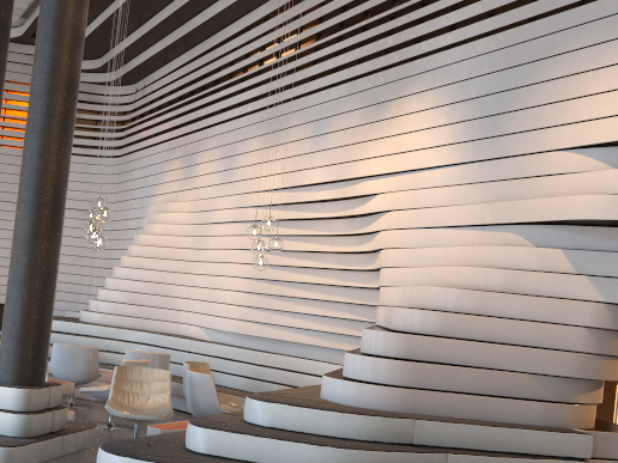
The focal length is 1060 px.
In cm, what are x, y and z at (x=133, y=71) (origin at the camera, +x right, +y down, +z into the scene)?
(-319, -292, 1906)

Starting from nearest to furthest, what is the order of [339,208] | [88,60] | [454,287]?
1. [454,287]
2. [339,208]
3. [88,60]

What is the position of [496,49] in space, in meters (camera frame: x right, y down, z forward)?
(1.51, -1.47, 8.78)

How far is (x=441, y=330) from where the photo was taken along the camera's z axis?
24.8 feet

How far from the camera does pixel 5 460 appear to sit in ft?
23.5

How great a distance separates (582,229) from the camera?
25.4ft

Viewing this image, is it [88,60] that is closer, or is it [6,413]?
[6,413]

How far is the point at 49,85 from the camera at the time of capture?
794 centimetres

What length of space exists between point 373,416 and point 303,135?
5824 mm

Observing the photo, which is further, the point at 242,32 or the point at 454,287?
the point at 242,32

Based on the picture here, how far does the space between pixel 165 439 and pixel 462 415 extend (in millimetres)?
2011

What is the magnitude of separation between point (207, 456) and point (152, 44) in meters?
12.2

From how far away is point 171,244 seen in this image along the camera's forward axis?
15.5 meters

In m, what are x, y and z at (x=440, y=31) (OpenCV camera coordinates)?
(1.18, -1.81, 9.77)

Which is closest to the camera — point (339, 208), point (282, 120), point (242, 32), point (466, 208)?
point (466, 208)

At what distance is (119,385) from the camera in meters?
10.2

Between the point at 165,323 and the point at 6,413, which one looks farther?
the point at 165,323

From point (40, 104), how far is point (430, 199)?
3508 mm

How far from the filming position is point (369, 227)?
35.1 ft

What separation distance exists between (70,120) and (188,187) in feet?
25.3

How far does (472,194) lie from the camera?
883 cm

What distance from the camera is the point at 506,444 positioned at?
7033mm

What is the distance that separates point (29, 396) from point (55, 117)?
6.95 feet
